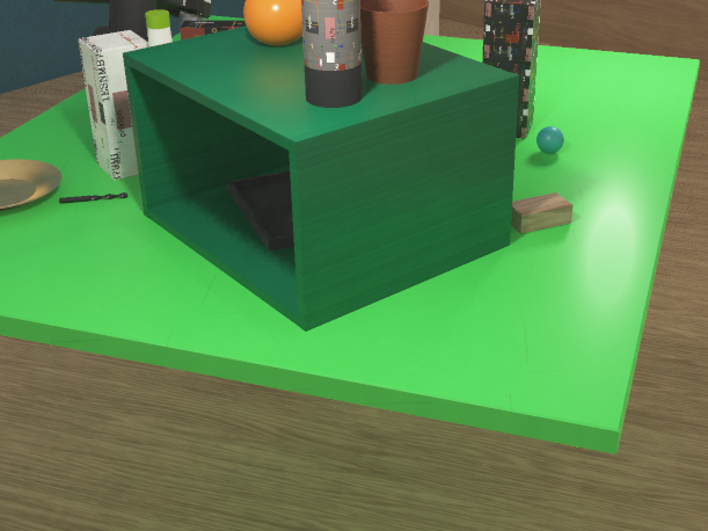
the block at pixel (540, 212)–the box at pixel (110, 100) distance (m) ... 0.6
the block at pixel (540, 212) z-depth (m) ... 1.3
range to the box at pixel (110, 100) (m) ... 1.4
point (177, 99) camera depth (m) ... 1.3
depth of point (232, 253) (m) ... 1.2
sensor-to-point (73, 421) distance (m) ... 2.3
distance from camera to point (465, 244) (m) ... 1.2
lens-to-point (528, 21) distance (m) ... 1.5
